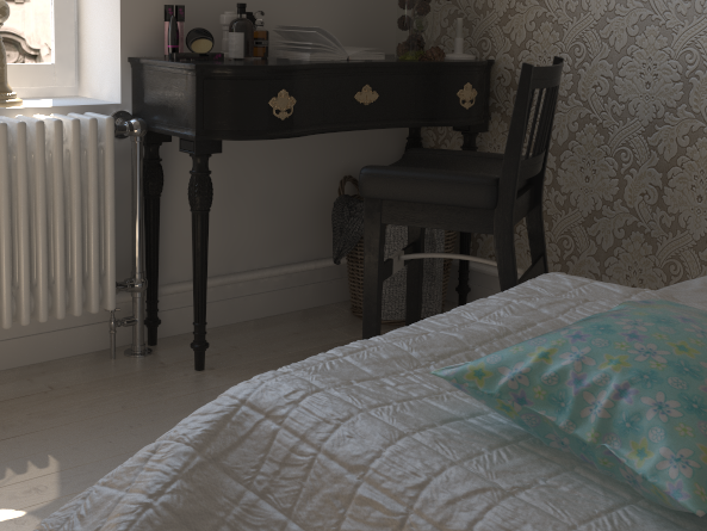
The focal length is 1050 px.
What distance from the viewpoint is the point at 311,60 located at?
2.94 meters

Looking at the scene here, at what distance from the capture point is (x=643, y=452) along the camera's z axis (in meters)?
1.03

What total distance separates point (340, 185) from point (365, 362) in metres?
2.01

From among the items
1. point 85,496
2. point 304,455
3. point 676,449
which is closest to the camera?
point 676,449

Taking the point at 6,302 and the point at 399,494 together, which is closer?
the point at 399,494

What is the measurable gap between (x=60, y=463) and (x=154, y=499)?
1080mm

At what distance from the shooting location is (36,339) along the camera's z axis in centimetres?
286

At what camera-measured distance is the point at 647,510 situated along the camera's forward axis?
105cm

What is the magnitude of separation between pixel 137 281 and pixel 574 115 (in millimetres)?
1352

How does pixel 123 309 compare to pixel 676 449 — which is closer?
pixel 676 449

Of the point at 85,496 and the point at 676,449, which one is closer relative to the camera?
the point at 676,449

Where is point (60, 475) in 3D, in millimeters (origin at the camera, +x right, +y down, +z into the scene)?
(-609, 433, 2226)

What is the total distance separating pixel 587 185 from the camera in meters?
3.10

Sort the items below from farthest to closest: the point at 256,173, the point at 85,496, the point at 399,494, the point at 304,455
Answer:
1. the point at 256,173
2. the point at 85,496
3. the point at 304,455
4. the point at 399,494

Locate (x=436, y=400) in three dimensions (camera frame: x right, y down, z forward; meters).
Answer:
(0.10, 0.16, 1.30)

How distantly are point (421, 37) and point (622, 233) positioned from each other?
2.77 feet

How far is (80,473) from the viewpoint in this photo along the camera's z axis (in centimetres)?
224

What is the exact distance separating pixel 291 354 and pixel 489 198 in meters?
0.84

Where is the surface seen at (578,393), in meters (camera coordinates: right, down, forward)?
(0.23, 0.13, 1.11)

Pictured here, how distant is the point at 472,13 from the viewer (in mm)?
3342

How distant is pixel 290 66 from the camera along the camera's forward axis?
2.70 meters

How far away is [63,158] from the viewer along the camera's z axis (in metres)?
2.70

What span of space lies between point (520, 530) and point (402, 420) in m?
0.24
